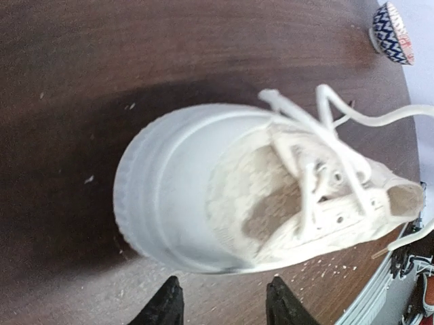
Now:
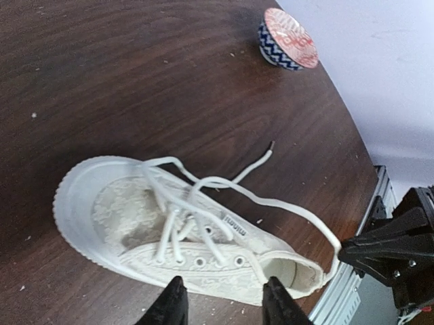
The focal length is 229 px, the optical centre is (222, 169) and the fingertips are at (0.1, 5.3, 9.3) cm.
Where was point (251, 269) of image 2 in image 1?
[383, 208]
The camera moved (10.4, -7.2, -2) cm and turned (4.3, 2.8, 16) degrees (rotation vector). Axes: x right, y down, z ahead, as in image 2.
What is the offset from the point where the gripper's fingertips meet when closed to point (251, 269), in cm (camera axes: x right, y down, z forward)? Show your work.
Match in image 1: (383, 208)
Lens distortion: too large to triangulate
Estimated depth: about 16.9 cm
Right of the camera: about 2.3 cm
Down from the camera: about 8.0 cm
From the fingertips = (right, down, depth) - fingertips = (2.3, 8.0, 16.9) - (0.1, 5.3, 9.3) = (2.2, 2.7, 7.6) cm
Is that point where the fingertips would close? no
